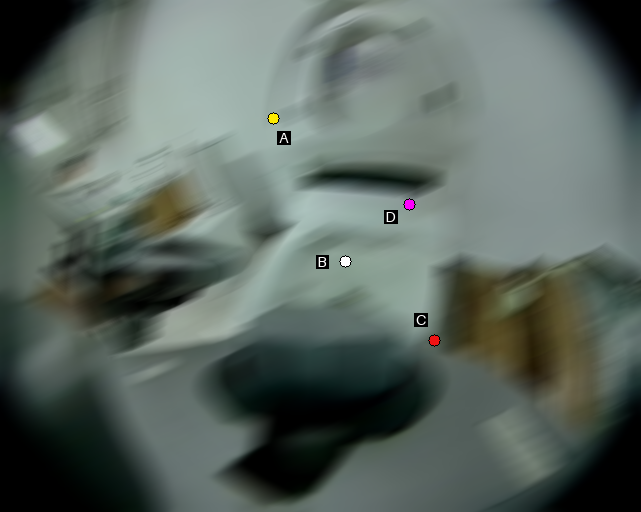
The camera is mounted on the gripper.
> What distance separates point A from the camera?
460 mm
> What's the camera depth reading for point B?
468 mm
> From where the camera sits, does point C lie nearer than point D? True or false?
false
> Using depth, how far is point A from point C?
1068 mm
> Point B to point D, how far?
250 mm
